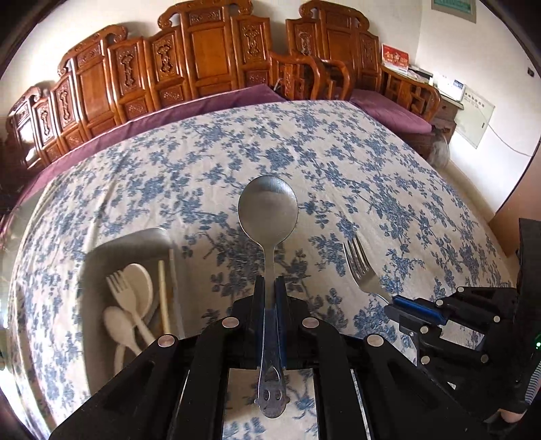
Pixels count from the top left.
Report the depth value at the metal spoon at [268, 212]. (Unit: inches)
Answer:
The distance between the lens and the metal spoon at [268, 212] is 5.7 inches.
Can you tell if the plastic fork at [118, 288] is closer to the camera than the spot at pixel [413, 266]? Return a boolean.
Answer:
True
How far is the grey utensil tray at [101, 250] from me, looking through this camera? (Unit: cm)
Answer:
The camera is separated from the grey utensil tray at [101, 250] by 18.3 centimeters.
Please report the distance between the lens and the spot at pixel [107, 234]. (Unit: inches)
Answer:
Along the camera's viewing axis, the spot at pixel [107, 234] is 10.1 inches out.
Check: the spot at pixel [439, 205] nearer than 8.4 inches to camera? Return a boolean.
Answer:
False
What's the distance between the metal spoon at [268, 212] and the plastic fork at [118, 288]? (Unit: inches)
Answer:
The 3D distance between the metal spoon at [268, 212] and the plastic fork at [118, 288] comes to 7.6 inches.
